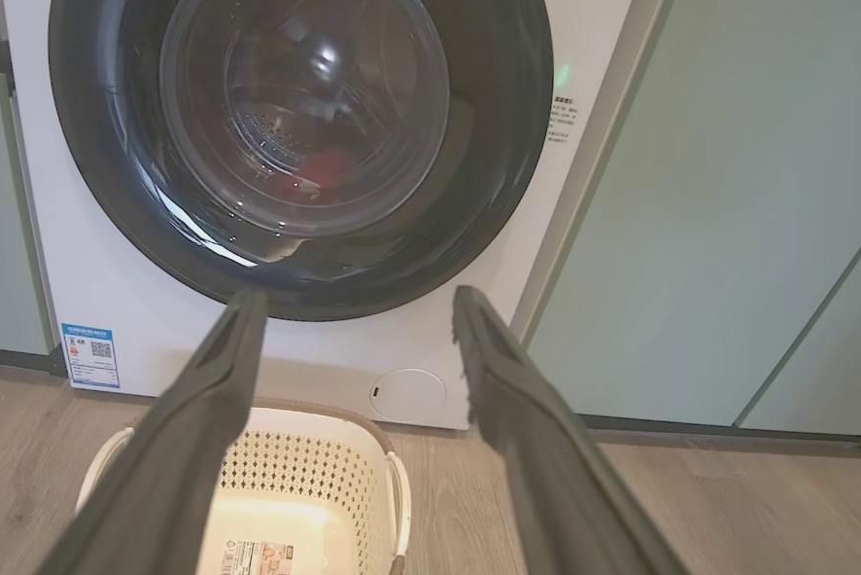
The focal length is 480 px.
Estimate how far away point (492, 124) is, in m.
0.480
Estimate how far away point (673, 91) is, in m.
0.505
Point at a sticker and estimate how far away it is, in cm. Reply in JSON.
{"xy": [88, 342], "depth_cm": 65.8}
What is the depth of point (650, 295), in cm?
63.8
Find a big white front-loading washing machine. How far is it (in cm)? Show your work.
Location: (304, 94)
Edges: (25, 168), (568, 168)
Size in pixels = 568 - 25 = 543 px
Actual size: about 60.9 cm
Depth = focal length * actual size / size in pixels = 480 * 60.9 / 543 = 53.8 cm
